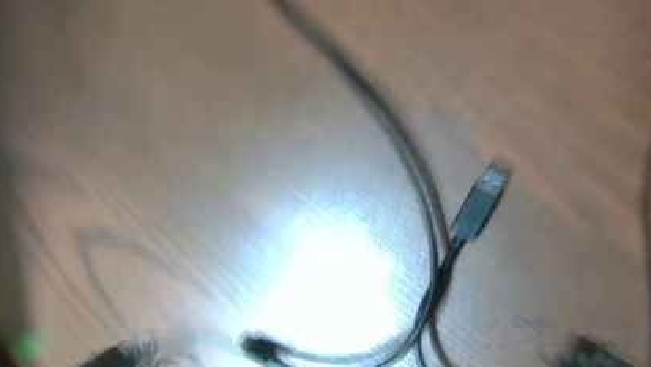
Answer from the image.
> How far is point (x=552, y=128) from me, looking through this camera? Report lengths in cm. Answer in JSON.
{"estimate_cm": 25.5}
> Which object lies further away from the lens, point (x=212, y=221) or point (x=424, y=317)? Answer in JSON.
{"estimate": "point (x=212, y=221)"}
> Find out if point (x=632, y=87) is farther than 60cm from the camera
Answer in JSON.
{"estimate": false}
